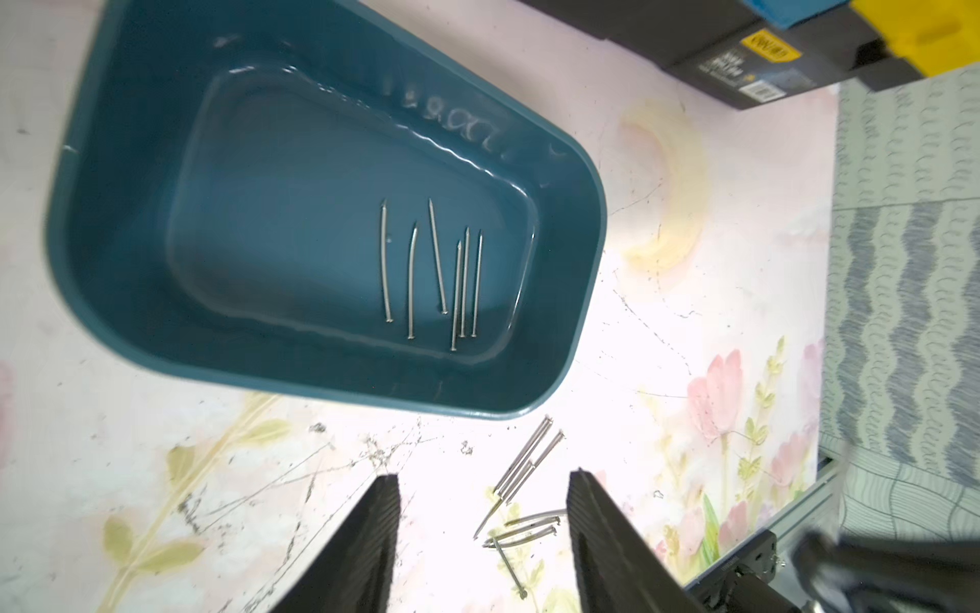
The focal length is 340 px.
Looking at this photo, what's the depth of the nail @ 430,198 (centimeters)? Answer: 23.7
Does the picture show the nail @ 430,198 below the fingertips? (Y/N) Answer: N
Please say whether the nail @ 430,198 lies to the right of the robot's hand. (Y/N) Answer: N
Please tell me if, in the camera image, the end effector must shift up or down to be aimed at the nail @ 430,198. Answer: up
